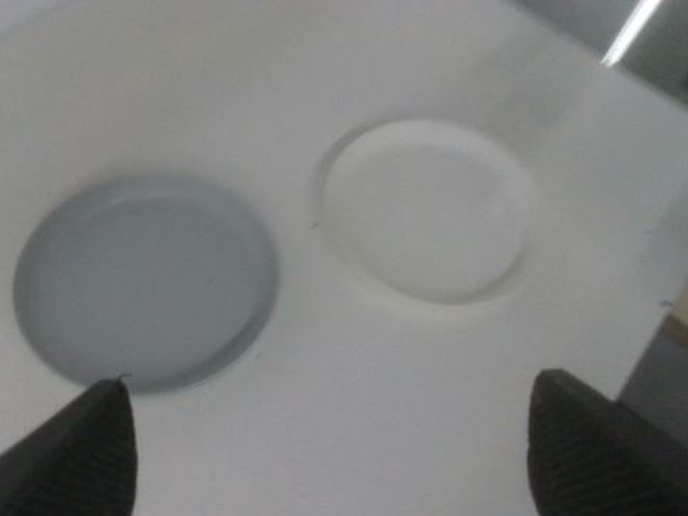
Query: Work out which of the white bowl at <430, 209> and the grey bowl at <146, 281> is closer to the camera.
[A] the grey bowl
[B] the white bowl
Result: A
Query: What is the depth value of the spot at <93, 48>?
[A] 104 centimeters
[B] 22 centimeters
[C] 62 centimeters
[D] 37 centimeters
Result: C
Query: Compute the depth of the spot at <539, 174> in camera coordinates.
[A] 44 centimeters
[B] 61 centimeters
Result: B
Query: which of the spot at <311, 119> and the spot at <549, 394> does the camera see from farther away
[A] the spot at <311, 119>
[B] the spot at <549, 394>
Result: A
Query: Distance between the white bowl at <430, 209> and the grey bowl at <146, 281> please
[A] 16 centimeters
[B] 25 centimeters
[C] 7 centimeters
[D] 11 centimeters
Result: B
